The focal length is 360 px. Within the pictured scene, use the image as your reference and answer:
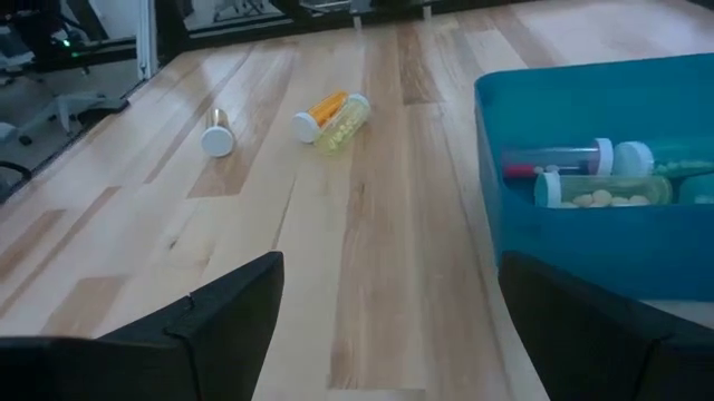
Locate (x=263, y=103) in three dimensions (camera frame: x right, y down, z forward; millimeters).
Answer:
(-105, -111, 404)

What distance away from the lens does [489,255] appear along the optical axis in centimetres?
20.3

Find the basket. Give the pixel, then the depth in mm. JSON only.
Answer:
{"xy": [604, 241], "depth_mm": 144}

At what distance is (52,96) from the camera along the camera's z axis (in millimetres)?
2825

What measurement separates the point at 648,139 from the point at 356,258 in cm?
19.8

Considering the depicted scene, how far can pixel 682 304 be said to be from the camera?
0.165m

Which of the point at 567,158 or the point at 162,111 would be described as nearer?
the point at 567,158

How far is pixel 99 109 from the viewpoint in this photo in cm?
45.0

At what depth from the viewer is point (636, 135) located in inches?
8.97

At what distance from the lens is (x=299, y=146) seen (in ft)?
1.059

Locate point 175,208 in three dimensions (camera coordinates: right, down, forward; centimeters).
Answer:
(-14.2, 0.5, 28.1)

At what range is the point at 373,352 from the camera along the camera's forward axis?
172mm

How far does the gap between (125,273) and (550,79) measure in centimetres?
29.7

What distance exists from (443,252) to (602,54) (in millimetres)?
312

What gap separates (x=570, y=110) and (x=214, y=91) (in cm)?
39.4

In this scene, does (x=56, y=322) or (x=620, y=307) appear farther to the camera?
(x=56, y=322)

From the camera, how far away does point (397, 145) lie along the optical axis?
0.300m

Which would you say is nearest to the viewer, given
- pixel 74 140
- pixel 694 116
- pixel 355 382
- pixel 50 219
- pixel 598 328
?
pixel 598 328
